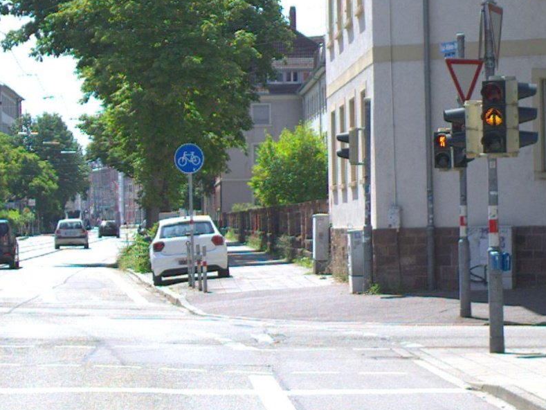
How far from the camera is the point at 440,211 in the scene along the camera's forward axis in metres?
39.8

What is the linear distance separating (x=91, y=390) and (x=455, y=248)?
19.3m

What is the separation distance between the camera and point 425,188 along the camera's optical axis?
1571 inches

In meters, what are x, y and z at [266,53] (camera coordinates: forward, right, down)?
(75.24, -0.21, -4.75)

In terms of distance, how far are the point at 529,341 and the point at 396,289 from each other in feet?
37.4

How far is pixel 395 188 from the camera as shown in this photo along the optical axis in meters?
40.1

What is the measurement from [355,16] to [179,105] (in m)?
21.7

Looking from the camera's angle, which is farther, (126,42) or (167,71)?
(126,42)

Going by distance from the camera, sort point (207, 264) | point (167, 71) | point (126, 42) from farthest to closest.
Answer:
point (126, 42) → point (167, 71) → point (207, 264)

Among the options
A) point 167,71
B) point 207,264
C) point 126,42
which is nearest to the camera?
point 207,264

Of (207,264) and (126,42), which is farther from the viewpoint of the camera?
(126,42)

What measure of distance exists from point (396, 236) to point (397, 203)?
55cm

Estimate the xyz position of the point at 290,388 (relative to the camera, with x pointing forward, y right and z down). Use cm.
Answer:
(2193, 16, 168)

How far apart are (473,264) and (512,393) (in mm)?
19328

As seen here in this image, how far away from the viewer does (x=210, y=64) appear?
67.5 m

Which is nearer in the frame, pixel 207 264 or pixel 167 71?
pixel 207 264

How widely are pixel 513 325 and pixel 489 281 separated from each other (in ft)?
23.0

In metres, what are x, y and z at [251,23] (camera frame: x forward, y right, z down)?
(79.53, -0.72, -6.03)

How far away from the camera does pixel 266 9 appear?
79077 millimetres

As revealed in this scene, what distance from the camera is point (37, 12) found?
79.8 m

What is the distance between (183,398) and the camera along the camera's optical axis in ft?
65.9

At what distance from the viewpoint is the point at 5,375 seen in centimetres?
2307

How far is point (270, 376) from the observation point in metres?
23.6
